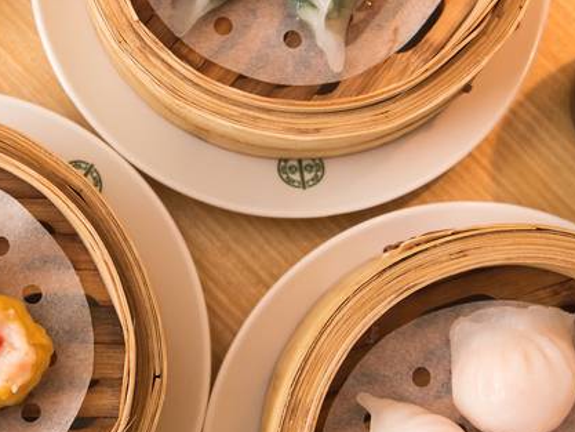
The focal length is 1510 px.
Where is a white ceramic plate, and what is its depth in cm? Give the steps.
Position in the image: (224, 164)
Edges: (37, 28), (459, 160)
Apparent span = sqrt((459 - 37)^2 + (160 - 28)^2) = 442 px
Real span ≈ 15.2 cm
Distance = focal length * real span / apparent span = 1510 * 15.2 / 442 = 51.9 cm
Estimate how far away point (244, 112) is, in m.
0.466
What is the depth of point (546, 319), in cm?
48.3
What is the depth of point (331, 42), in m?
0.497
